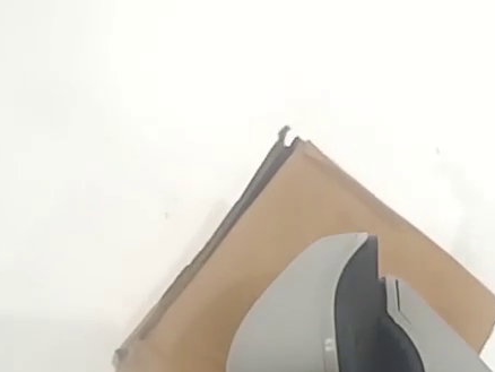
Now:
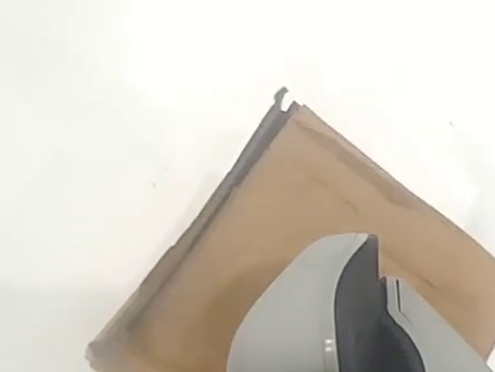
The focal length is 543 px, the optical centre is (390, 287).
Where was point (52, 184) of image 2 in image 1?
[74, 216]
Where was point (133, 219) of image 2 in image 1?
[148, 247]
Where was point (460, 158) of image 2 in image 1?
[446, 183]
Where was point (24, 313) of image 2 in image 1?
[50, 334]
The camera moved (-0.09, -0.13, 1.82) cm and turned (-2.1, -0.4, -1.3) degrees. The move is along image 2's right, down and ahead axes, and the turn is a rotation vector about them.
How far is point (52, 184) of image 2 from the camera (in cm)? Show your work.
Same point in image 1: (74, 216)
Lens distortion: too large to triangulate
Estimated depth ≈ 18.1 cm
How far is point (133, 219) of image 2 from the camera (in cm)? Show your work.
Same point in image 1: (148, 247)
Lens distortion: small
Without the rotation = (148, 247) rotated by (2.1, 0.4, 1.3) degrees = (153, 222)
Parallax in x = 153 - 133 = 20 px
Pixels from centre = 153 - 390 = -237 px
Depth = (focal length · move right - pixels from centre · move ahead) / parallax = (543 · (-0.09) - (-237) · 1.82) / 20 = (-48.87 - (-431.34)) / 20 = 382.47 / 20 = 19.1 cm
